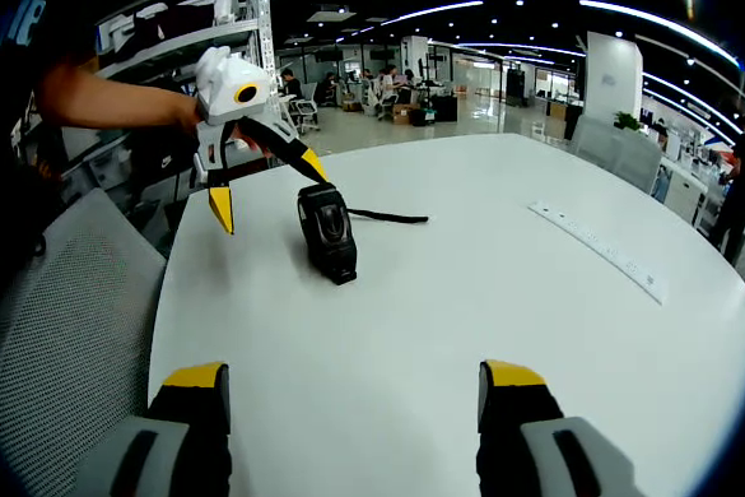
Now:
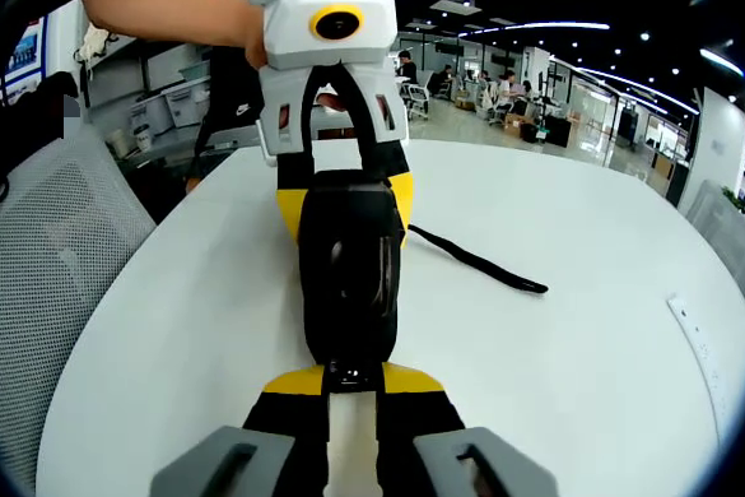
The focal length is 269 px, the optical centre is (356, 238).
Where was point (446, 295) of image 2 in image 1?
[373, 235]
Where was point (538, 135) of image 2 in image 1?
[426, 117]
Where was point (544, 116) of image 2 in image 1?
[429, 98]
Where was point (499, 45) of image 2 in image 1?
[377, 41]
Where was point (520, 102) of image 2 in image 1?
[404, 91]
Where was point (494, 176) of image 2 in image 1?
[386, 167]
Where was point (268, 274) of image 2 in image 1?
[274, 254]
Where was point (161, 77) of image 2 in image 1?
[76, 144]
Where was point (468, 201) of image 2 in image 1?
[371, 188]
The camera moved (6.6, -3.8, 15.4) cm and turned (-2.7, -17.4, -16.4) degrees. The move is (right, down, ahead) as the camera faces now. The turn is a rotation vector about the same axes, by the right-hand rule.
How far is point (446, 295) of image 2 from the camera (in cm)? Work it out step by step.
Match in image 1: (373, 235)
Lens distortion: small
Without the rotation = (373, 235) rotated by (2.7, 17.4, 16.4) degrees = (460, 239)
Disparity in y = 239 − 295 = -56 px
Pixels from centre = 239 − 238 = 1 px
Depth = (focal length × move down − pixels from centre × move ahead) ÷ disparity = (269 × (-3.8) − 1 × 15.4) ÷ (-56) = (-1022.2 − 15.4) ÷ (-56) = -1037.6 ÷ (-56) = 18.5 cm
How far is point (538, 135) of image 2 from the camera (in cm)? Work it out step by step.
Match in image 1: (426, 117)
Lens distortion: too large to triangulate
Depth by eye ≈ 335.1 cm
